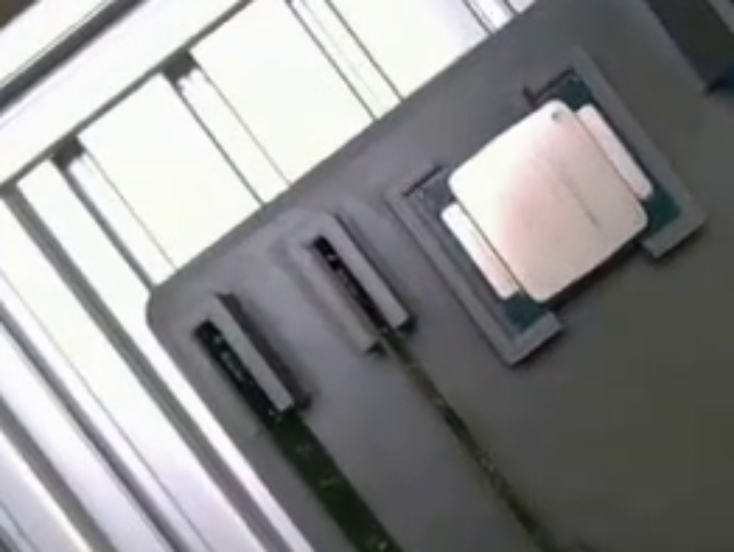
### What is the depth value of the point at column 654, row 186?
28.8 cm.

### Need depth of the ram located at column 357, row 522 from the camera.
28.4 cm.

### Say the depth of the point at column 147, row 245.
31.5 cm.

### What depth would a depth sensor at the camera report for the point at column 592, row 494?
29.4 cm.

